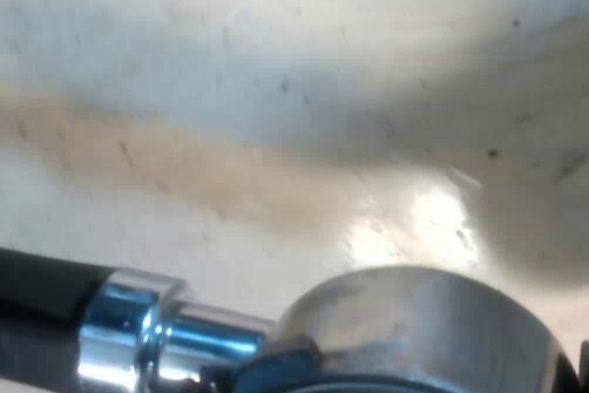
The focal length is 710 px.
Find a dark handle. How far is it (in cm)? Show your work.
Pixel: (45, 292)
Endpoints: (31, 384), (56, 259)
Size in pixels = sqrt((56 - 31)^2 + (384 - 259)^2) = 127 px
True size ≈ 2.4 cm
Distance from the camera = focal length * true size / size in pixels = 710 * 2.4 / 127 = 13.4 cm
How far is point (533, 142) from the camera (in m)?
0.162
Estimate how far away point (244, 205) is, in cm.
19.9
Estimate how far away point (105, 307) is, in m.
0.125
